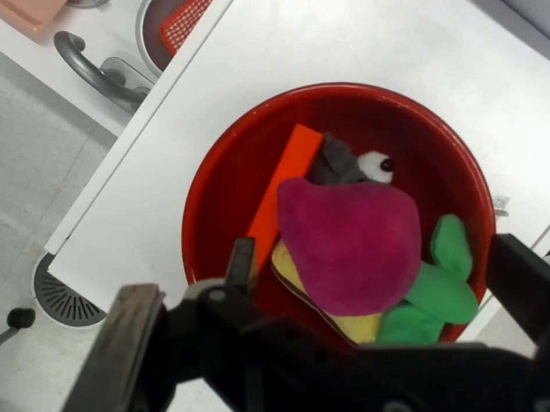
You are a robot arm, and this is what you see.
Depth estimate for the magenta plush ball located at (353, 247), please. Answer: 17.4 centimeters
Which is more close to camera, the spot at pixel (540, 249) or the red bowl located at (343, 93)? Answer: the red bowl located at (343, 93)
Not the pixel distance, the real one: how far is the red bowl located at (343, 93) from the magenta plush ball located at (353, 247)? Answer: 8.3 centimeters
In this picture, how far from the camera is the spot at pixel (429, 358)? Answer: 9.1 centimeters
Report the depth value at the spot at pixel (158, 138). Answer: 26.9 centimeters
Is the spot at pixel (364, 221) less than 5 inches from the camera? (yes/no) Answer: no
